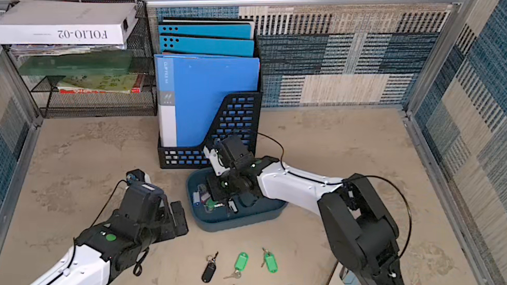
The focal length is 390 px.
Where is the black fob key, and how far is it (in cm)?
(209, 271), 91.3 cm
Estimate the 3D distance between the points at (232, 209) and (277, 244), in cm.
13.8
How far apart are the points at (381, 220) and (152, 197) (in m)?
0.367
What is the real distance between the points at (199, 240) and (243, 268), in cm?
12.3
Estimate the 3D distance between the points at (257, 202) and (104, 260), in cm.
39.3
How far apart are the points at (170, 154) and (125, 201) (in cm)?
41.0
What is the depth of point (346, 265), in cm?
62.1
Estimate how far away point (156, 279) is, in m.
0.899
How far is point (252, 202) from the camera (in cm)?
86.6
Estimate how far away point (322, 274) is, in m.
0.900
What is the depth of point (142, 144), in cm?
115.2
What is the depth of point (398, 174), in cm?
108.5
